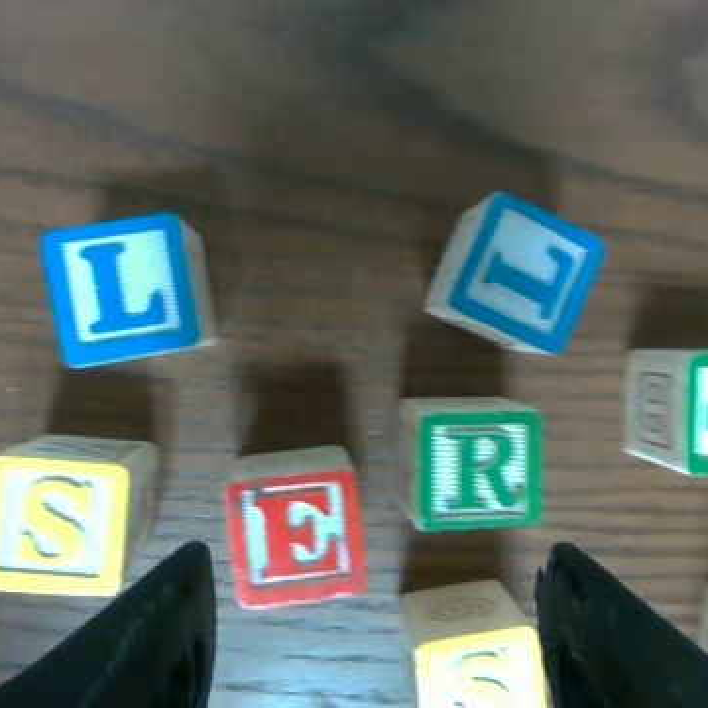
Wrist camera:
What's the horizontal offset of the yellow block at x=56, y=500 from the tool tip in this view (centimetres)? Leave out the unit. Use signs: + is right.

-6.9

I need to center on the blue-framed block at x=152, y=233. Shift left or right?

left

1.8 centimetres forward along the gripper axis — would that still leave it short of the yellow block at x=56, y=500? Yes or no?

Yes

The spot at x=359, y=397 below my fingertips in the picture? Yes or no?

No

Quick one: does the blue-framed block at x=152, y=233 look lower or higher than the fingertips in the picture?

Higher

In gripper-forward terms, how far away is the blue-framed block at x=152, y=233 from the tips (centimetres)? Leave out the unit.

6.7

